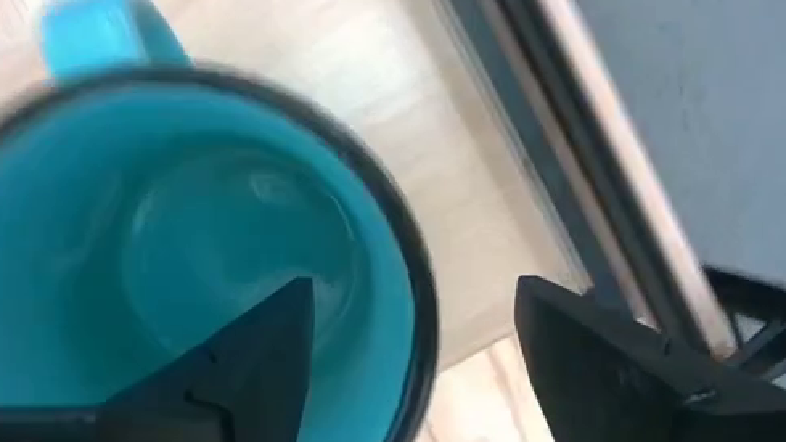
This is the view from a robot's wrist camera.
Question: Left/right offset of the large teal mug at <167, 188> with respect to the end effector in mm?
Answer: left 79

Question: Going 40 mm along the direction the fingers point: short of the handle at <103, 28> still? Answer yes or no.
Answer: No.

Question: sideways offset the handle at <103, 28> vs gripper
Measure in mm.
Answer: left 70

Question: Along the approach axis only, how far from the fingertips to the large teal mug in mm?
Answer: 75

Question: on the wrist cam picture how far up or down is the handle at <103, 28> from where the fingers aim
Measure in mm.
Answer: up 52

